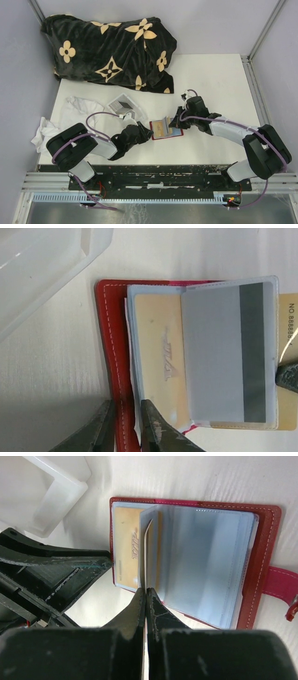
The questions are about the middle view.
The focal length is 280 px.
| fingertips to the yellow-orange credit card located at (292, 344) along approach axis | 3.7 cm |
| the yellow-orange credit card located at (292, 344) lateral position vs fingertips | Right by 9.8 cm |
